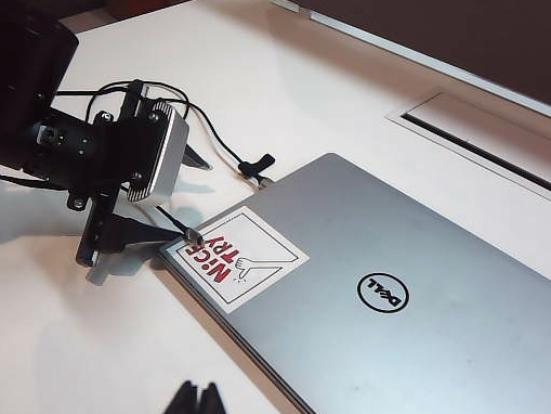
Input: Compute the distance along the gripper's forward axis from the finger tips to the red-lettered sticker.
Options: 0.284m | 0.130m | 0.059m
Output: 0.284m
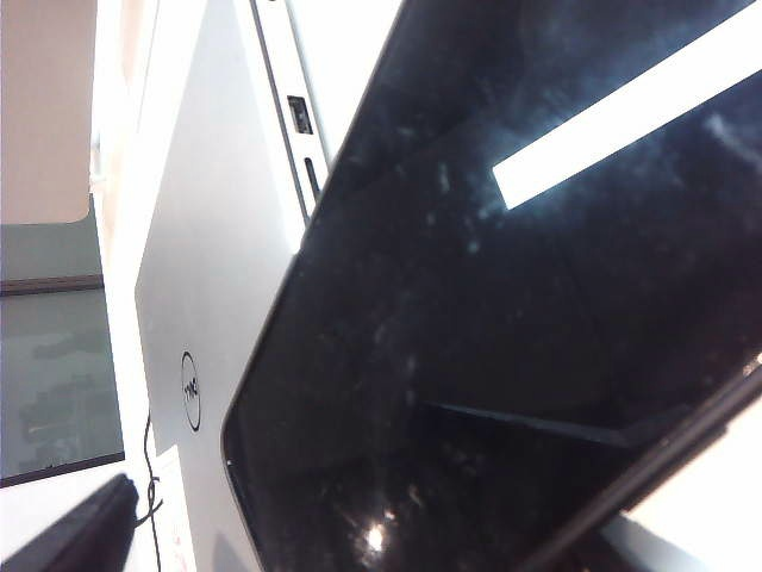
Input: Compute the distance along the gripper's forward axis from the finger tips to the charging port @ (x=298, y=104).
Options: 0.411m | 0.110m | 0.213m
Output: 0.110m
